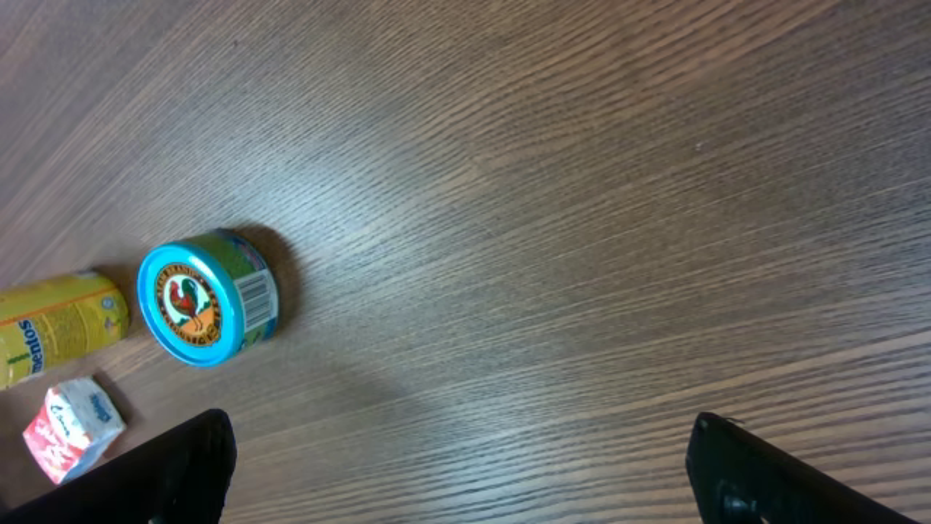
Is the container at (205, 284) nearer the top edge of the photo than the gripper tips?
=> Yes.
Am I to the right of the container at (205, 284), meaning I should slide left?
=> Yes.
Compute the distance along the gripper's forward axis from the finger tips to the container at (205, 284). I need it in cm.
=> Roughly 14.7 centimetres ahead of the tips.
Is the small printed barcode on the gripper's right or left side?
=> Left!
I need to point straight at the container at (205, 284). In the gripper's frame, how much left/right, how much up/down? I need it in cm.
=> Shift 13.5 centimetres left and 4.3 centimetres down.
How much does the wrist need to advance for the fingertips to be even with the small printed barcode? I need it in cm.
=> Approx. 15.5 centimetres.
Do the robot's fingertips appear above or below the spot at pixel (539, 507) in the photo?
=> In the photo, the robot's fingertips are above the spot at pixel (539, 507).
